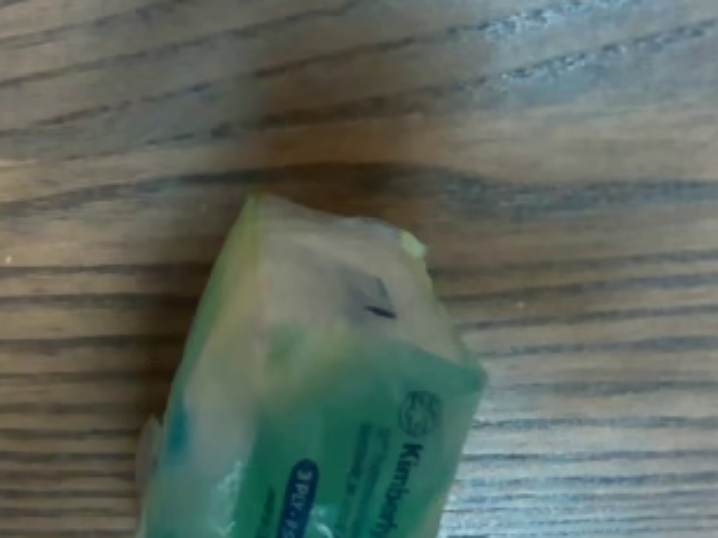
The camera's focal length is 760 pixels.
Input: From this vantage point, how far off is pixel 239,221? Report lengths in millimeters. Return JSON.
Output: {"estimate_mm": 102}
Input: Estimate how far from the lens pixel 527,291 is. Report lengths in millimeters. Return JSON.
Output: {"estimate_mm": 116}
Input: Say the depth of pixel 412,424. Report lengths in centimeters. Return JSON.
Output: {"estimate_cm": 6.8}
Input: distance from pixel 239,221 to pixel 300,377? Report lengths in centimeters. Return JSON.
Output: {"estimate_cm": 4.1}
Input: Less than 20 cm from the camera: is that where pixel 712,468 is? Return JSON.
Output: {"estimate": true}
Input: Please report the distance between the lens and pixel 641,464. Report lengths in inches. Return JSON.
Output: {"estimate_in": 4.8}
